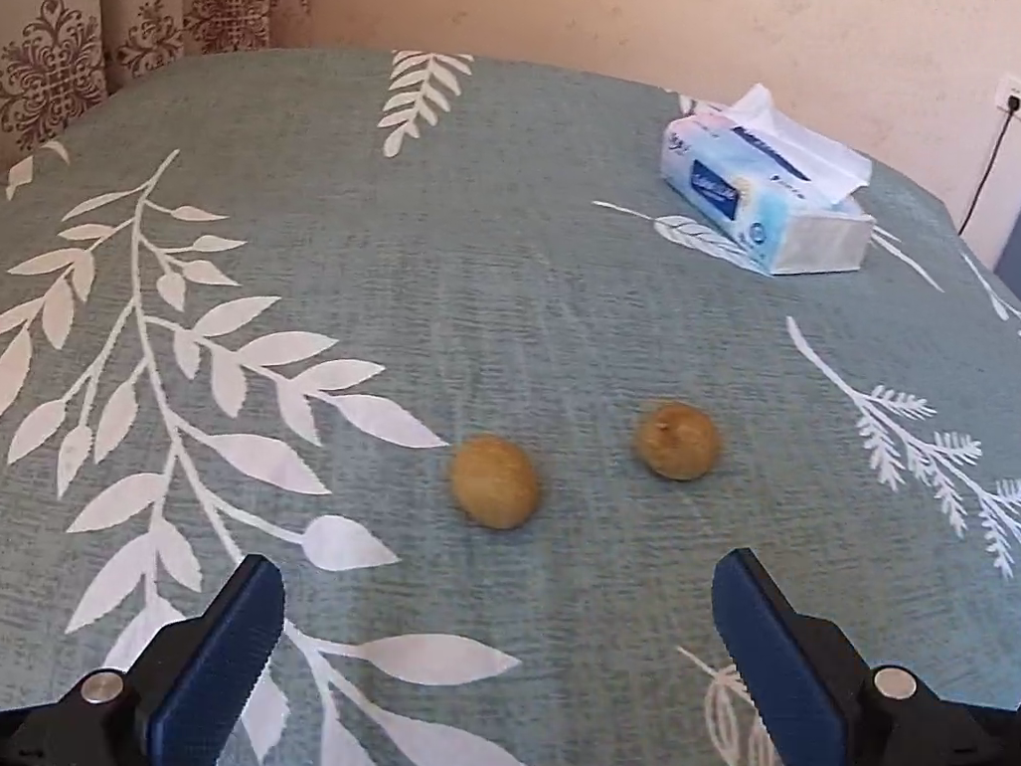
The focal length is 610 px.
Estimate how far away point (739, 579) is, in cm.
9.8
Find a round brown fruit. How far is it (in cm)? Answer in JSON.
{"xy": [495, 487], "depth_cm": 17.5}
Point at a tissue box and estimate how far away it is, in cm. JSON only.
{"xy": [761, 186], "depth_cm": 31.0}
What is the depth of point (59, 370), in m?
0.19
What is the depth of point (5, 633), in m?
0.12
